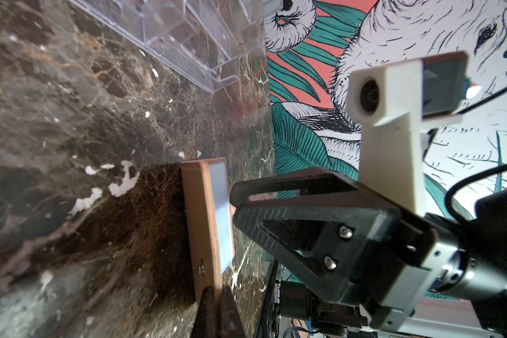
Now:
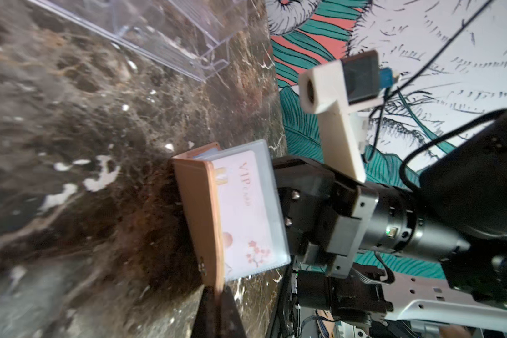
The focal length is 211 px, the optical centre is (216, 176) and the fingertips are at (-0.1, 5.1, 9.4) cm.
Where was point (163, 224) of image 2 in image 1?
[172, 231]
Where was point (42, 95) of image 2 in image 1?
[78, 98]
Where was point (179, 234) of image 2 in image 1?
[184, 242]
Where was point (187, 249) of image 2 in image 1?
[191, 257]
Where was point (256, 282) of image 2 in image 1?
[245, 292]
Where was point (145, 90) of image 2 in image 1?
[164, 98]
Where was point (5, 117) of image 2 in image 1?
[45, 117]
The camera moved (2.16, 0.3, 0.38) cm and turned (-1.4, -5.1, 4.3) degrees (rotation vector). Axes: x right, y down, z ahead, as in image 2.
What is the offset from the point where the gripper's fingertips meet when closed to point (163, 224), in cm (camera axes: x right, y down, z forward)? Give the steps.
In image 1: (172, 231)
Lens distortion: small
With the camera's turn undone = (172, 231) rotated by (1.4, 5.1, -4.3) degrees = (195, 227)
Shift in x = 195 - 163 = 32 px
Pixels from centre = 195 - 216 = -21 px
Depth = (focal length * move right - pixels from centre * move ahead) / shift = (211 * 2.16 - (-21) * 0.38) / 32 = (455.76 - (-7.98)) / 32 = 463.74 / 32 = 14.5 cm
Right of the camera ~ -3.6 cm
Down from the camera ~ 3.0 cm
From the fingertips = (right, down, depth) - fingertips = (-3.6, 3.0, 14.5) - (-0.1, 5.1, 9.4) = (-3.5, -2.1, 5.1) cm
Is that point where the fingertips would close? no
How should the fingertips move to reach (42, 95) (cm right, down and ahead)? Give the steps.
In image 1: (78, 98)
Lens distortion: small
With the camera's turn undone = (78, 98) rotated by (1.4, 5.1, -4.3) degrees = (97, 106)
Shift in x = 97 - 42 = 55 px
Pixels from centre = 97 - 216 = -119 px
Depth = (focal length * move right - pixels from centre * move ahead) / shift = (211 * 2.16 - (-119) * 0.38) / 55 = (455.76 - (-45.22)) / 55 = 500.98 / 55 = 9.1 cm
Right of the camera ~ -7.5 cm
Down from the camera ~ -3.3 cm
From the fingertips = (right, down, depth) - fingertips = (-7.5, -3.3, 9.1) - (-0.1, 5.1, 9.4) = (-7.4, -8.4, -0.3) cm
Is that point where the fingertips would close? no
